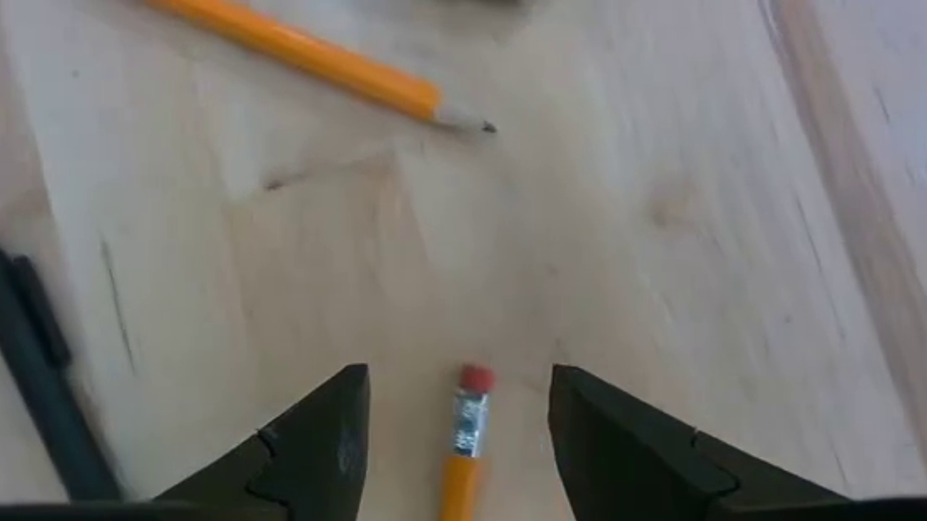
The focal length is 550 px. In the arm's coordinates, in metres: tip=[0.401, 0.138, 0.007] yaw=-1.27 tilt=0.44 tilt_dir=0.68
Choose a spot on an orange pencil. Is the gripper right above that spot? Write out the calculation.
Orange pencil: at (455, 479)
Spot straight below the gripper: (474, 384)
Error right in the image ~ -0.005 m
Error up in the image ~ -0.022 m
Image right, in the arm's axes = (cos(yaw), sin(yaw)) = (cos(-1.27), sin(-1.27)) = (0.296, -0.955)
Image up, in the arm's axes = (-sin(yaw), cos(yaw)) = (0.955, 0.296)
Move = error right * image right + error up * image up = -0.005 * (0.296, -0.955) + (-0.022) * (0.955, 0.296) = (-0.022, -0.002) m
Goal = tip + move = (0.401, 0.138) + (-0.022, -0.002) = (0.379, 0.136) m
Length of the move = sqrt((-0.022)**2 + (-0.002)**2) = 0.022 m
Lined up (within 0.02 m)? 0.022 >= 0.02, so no
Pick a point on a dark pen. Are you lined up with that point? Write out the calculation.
Dark pen: at (27, 363)
Spot straight below the gripper: (474, 384)
Error right in the image ~ -0.108 m
Error up in the image ~ 0.003 m
Image right, in the arm's axes = (cos(yaw), sin(yaw)) = (cos(-1.27), sin(-1.27)) = (0.296, -0.955)
Image up, in the arm's axes = (-sin(yaw), cos(yaw)) = (0.955, 0.296)
Move = error right * image right + error up * image up = -0.108 * (0.296, -0.955) + 0.003 * (0.955, 0.296) = (-0.029, 0.104) m
Goal = tip + move = (0.401, 0.138) + (-0.029, 0.104) = (0.372, 0.242) m
Length of the move = sqrt((-0.029)**2 + 0.104**2) = 0.108 m
Lined up (within 0.02 m)? 0.108 >= 0.02, so no
